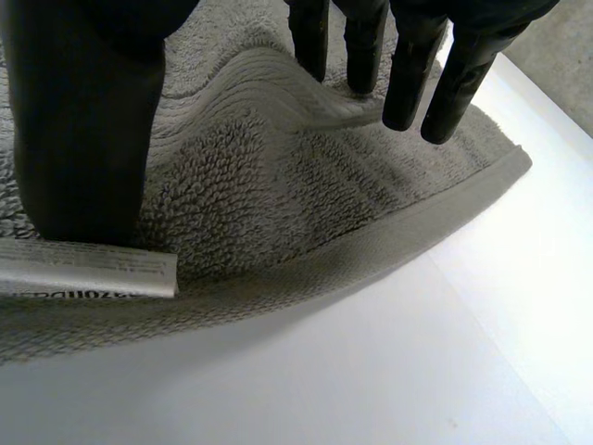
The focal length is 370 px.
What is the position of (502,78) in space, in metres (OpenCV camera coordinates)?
(0.291, -0.196, 0.503)

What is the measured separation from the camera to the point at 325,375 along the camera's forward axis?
0.113m

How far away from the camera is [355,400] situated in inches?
4.42

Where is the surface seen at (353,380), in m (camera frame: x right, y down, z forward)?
(0.019, 0.051, 0.116)

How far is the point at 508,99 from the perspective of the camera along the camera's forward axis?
0.456 meters

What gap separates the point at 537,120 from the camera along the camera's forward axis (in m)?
0.459

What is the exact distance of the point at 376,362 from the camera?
0.122 metres

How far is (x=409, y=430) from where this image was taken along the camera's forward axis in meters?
0.113

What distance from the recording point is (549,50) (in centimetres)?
54.5

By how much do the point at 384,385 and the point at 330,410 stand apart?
22 mm

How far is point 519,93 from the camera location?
1.641 feet

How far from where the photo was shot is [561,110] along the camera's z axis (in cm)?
54.5

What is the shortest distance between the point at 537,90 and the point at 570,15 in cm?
10.4

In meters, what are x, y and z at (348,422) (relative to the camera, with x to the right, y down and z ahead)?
(0.016, 0.060, 0.107)
